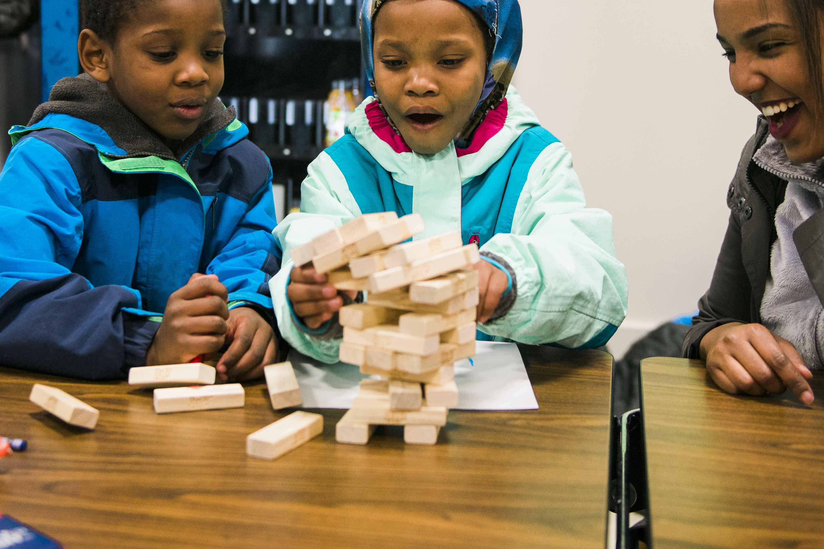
how long the jenga tower in real life
Answer:
About 0.173 m
Along the viewing direction, how far away is the jenga tower?
Answer:
About 0.881 m
